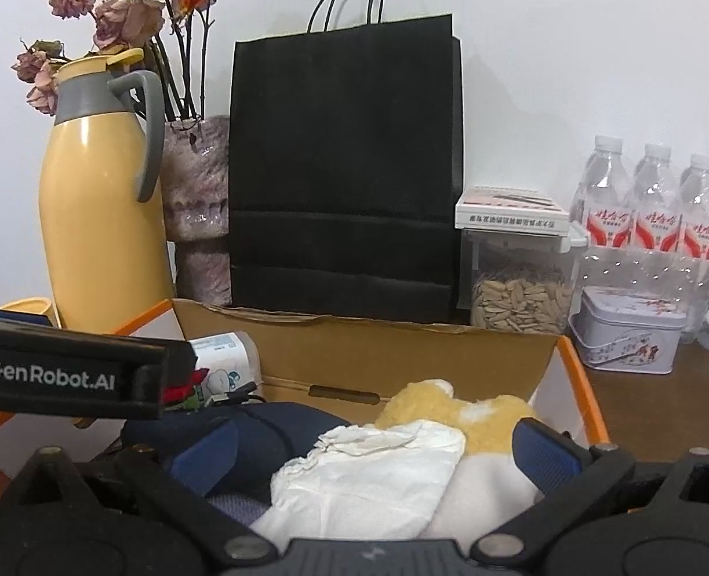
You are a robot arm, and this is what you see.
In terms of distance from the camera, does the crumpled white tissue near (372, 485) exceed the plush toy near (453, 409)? No.
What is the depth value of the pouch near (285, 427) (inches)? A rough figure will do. Its depth is about 9 in.
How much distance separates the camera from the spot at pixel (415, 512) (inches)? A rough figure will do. Roughly 6 in from the viewpoint.
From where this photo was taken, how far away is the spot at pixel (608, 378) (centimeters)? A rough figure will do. 36 cm, roughly.
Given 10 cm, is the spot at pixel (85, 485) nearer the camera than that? Yes.
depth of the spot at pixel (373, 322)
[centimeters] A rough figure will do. The depth is 32 cm.
